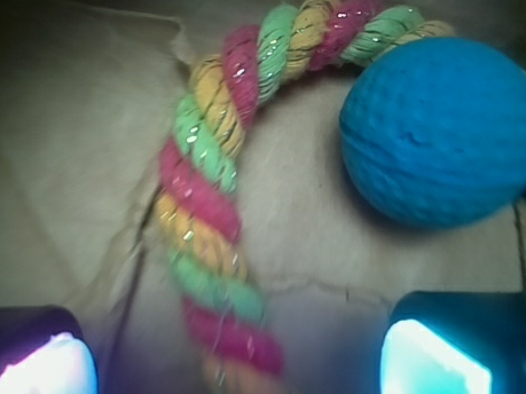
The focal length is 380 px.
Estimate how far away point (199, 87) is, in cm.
8.6
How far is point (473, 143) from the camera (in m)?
0.065
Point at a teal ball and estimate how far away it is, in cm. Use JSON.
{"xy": [440, 132], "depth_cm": 6.6}
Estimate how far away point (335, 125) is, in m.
0.097
